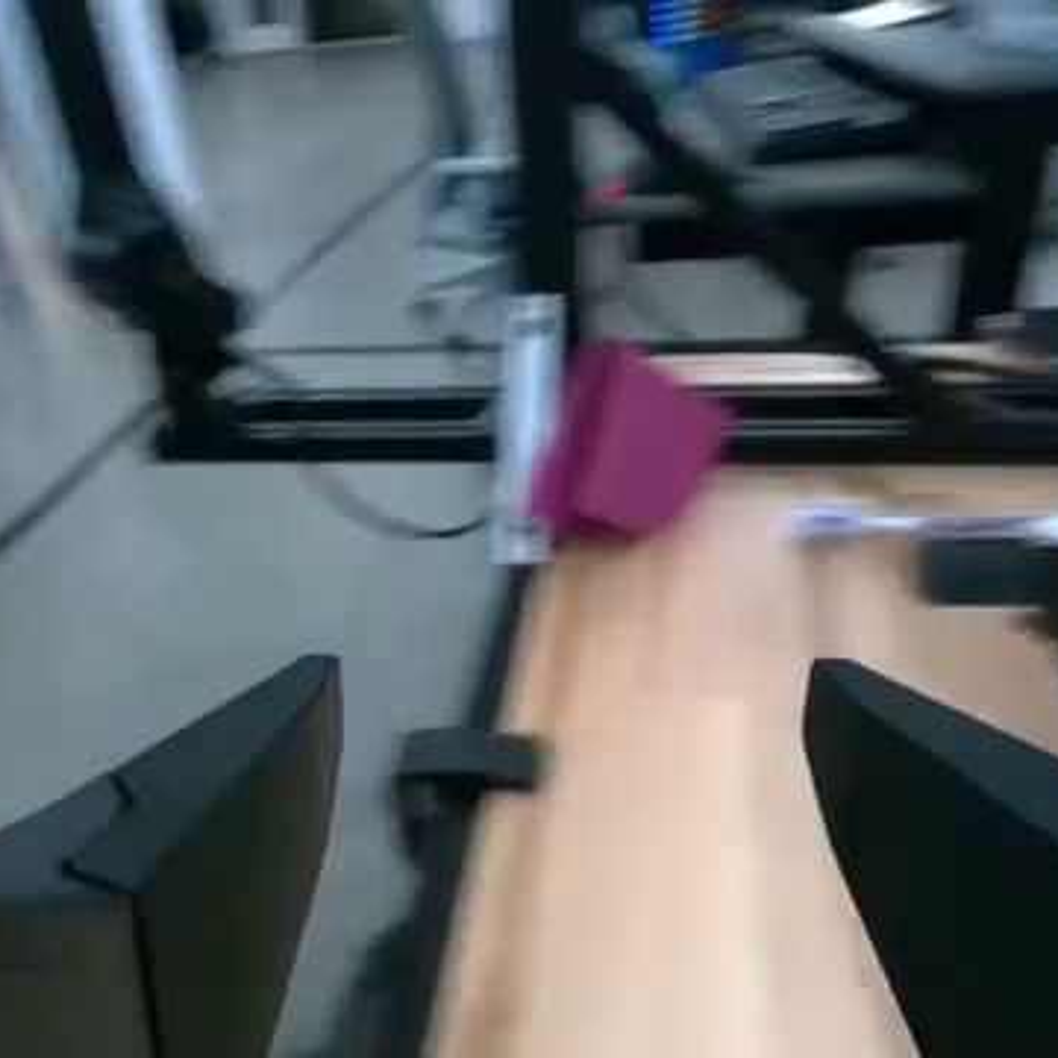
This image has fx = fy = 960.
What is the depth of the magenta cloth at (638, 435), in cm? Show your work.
True size ≈ 8.9 cm
Opposite edges: (608, 530), (660, 370)
Size in the image = √((660 - 608)² + (530 - 370)²) = 168 px
Depth = focal length · true size / size in the image = 960 · 8.9 / 168 = 50.9 cm
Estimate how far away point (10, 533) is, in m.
2.276
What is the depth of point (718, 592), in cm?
46.8
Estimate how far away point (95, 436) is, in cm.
271.7
